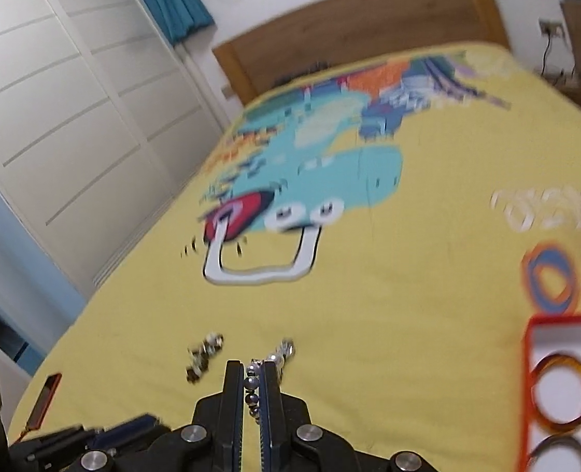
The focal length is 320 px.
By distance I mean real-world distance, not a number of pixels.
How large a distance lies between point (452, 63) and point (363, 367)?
121.3 centimetres

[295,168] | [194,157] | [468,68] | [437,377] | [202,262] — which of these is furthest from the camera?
[194,157]

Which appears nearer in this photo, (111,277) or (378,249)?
(378,249)

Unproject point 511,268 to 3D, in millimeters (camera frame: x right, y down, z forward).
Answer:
(259, 25, 308)

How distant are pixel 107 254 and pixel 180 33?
1.349m

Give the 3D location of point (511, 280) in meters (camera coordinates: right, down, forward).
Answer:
(0.250, 0.037, 0.294)

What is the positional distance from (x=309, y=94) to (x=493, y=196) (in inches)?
42.03

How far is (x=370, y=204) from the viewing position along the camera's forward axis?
52.5cm

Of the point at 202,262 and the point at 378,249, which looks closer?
the point at 378,249

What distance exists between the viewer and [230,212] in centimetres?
72.7

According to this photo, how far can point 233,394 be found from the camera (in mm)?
96

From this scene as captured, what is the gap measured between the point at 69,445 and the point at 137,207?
133.9 cm

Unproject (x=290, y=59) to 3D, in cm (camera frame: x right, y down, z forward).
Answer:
(2.9, -97.9, 157.9)

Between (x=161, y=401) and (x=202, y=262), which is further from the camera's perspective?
(x=202, y=262)

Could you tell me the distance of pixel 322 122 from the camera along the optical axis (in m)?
1.056

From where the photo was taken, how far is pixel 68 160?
1042 mm

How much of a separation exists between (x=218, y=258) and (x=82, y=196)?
87.7 cm

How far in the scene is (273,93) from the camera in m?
1.493

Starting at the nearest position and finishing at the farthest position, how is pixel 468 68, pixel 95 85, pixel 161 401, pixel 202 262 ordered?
1. pixel 161 401
2. pixel 202 262
3. pixel 468 68
4. pixel 95 85

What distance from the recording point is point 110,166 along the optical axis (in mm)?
1232

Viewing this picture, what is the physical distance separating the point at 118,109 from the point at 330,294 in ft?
4.698

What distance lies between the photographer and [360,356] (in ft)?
1.010

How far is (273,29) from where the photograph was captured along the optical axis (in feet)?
4.898
